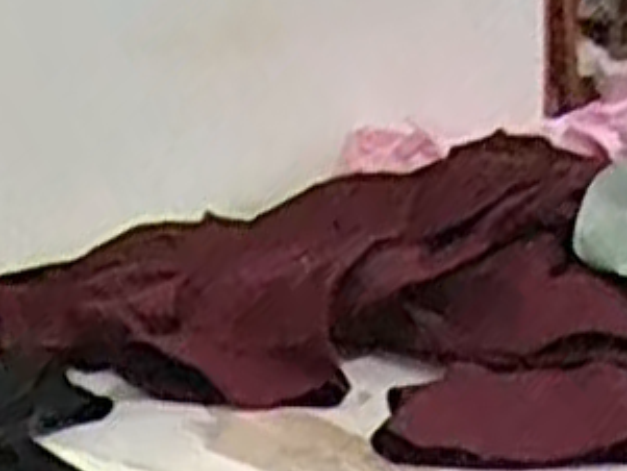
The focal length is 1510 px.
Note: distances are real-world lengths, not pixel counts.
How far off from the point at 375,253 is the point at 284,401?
5.87 inches

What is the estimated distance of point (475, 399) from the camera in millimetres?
1031

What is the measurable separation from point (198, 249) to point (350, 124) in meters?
0.660

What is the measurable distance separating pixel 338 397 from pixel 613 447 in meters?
0.241

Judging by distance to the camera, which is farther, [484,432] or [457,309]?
[457,309]

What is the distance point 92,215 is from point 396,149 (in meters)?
0.376

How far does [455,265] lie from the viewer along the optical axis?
1.228 m

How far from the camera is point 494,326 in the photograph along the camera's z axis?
1207 mm

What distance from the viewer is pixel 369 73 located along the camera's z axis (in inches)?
76.29

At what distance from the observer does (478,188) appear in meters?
1.339

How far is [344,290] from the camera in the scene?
4.024 feet

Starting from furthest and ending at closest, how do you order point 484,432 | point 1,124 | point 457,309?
point 1,124
point 457,309
point 484,432

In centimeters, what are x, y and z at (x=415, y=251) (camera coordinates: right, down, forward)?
(8.4, 1.3, 123.8)

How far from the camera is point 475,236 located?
1231 mm

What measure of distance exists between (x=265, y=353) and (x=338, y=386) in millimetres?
64

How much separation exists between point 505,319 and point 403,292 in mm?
85

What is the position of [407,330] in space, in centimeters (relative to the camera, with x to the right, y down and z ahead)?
(7.6, 7.7, 121.9)

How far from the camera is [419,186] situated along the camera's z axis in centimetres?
138.7

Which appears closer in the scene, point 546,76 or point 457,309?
point 457,309

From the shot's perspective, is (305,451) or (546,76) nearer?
(305,451)

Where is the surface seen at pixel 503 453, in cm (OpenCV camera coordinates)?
(12.6, 14.5, 100.1)

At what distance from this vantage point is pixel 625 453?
0.989 m

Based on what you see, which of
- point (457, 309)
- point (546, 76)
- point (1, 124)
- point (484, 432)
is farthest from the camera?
point (546, 76)
